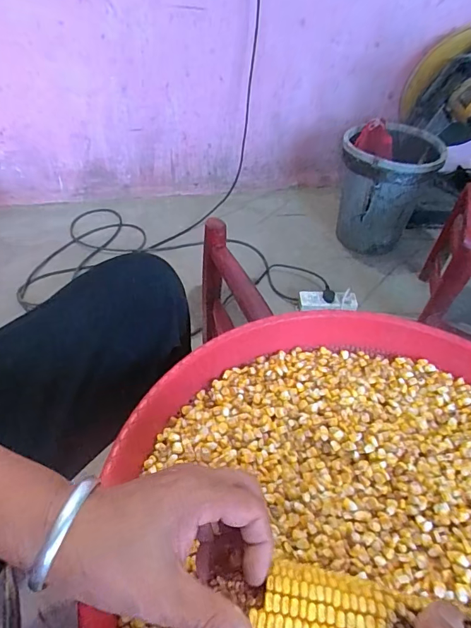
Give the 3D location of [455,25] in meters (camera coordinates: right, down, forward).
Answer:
(0.670, -0.878, 1.272)

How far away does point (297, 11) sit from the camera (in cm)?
117.7

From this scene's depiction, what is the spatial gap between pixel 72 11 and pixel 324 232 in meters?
0.90

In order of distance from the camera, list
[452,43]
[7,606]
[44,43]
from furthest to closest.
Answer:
[452,43]
[44,43]
[7,606]

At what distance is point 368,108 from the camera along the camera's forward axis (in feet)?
4.50

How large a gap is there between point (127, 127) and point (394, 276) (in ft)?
3.02

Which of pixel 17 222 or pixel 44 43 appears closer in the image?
pixel 44 43

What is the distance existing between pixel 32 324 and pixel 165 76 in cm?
106.4

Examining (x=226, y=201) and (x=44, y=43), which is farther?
(x=226, y=201)

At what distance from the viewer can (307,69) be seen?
1.29 m

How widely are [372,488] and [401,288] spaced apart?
2.957ft

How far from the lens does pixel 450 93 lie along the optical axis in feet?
4.12

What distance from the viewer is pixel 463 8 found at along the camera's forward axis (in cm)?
123.6

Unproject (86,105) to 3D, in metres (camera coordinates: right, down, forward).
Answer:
(-0.437, -0.611, 1.222)

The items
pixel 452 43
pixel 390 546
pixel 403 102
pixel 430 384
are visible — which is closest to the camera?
pixel 390 546

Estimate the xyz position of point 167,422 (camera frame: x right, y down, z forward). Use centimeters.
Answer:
(-7.0, 11.1, 42.9)

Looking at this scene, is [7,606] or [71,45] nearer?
[7,606]

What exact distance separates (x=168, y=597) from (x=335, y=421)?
257 mm

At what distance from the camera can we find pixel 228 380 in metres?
0.47

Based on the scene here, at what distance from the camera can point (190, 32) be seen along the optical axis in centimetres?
116.3

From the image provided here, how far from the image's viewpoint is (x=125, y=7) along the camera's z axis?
3.570 ft

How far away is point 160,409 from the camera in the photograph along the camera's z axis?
41.6cm

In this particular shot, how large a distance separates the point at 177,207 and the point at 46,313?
104.6cm
